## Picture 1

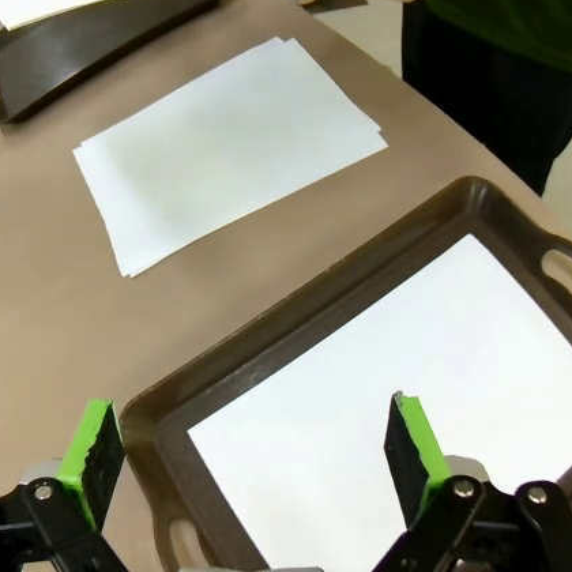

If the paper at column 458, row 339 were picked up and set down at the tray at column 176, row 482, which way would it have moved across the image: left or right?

left

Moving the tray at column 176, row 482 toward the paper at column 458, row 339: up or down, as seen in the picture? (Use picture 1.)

up

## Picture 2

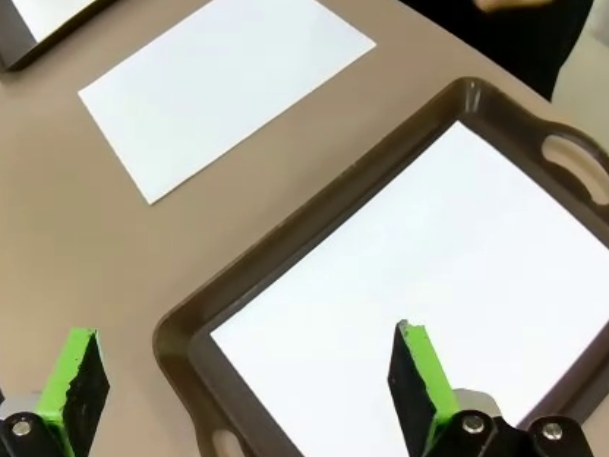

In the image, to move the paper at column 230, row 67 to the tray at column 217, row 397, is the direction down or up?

down

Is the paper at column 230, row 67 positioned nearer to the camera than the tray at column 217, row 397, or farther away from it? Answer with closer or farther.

farther

